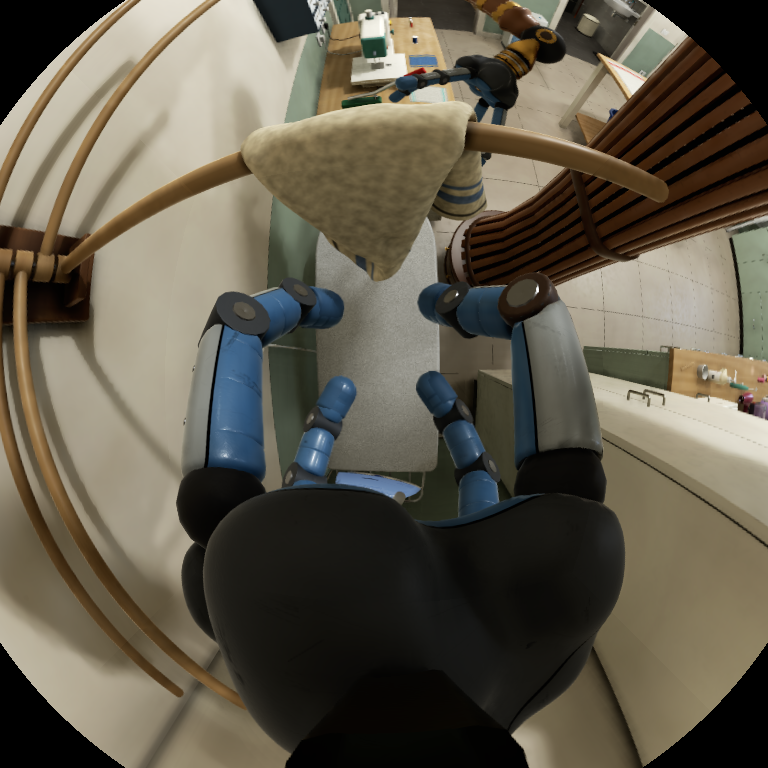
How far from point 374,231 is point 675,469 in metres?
0.487

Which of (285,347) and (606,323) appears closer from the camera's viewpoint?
(285,347)

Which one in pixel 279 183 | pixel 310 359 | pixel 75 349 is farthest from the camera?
pixel 310 359

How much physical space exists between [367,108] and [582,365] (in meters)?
0.131

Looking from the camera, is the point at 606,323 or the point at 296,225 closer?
the point at 296,225

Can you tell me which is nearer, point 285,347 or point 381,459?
point 285,347

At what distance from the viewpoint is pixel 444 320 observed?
12.9 centimetres

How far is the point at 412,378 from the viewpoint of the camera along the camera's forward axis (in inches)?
32.71

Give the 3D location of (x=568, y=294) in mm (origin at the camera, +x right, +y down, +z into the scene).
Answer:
(1239, -601, 1524)

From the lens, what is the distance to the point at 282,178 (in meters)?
0.100

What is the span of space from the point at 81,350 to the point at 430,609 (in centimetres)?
41.3

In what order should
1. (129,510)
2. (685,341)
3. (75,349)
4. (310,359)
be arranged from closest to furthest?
(75,349)
(129,510)
(310,359)
(685,341)

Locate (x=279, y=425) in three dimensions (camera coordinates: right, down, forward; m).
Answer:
(-0.307, 0.122, 0.776)

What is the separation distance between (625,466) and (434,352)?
592 mm

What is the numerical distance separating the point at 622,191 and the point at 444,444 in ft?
4.840

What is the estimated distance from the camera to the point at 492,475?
148 mm

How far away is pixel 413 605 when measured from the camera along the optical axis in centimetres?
2.5

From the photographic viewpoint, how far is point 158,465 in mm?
323

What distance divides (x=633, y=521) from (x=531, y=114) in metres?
2.750

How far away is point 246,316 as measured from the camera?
8.3 cm

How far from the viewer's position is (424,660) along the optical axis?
0.022 metres

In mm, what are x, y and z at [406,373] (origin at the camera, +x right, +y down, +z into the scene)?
(67, -31, 830)

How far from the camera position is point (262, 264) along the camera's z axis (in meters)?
0.649
